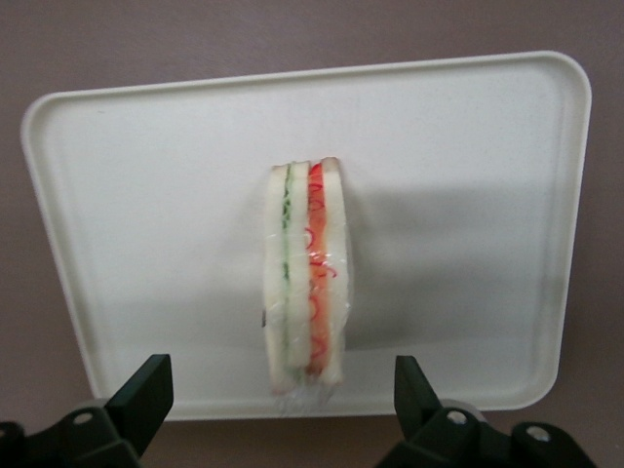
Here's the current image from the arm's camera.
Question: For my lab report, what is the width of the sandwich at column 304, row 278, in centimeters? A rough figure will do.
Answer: Best guess: 5 centimeters.

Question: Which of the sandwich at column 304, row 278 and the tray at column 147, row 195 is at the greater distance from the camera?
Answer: The tray, I'd say.

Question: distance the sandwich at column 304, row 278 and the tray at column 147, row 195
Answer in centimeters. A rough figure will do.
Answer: About 15 centimeters.

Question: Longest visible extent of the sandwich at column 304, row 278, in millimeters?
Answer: Somewhere around 141 millimeters.

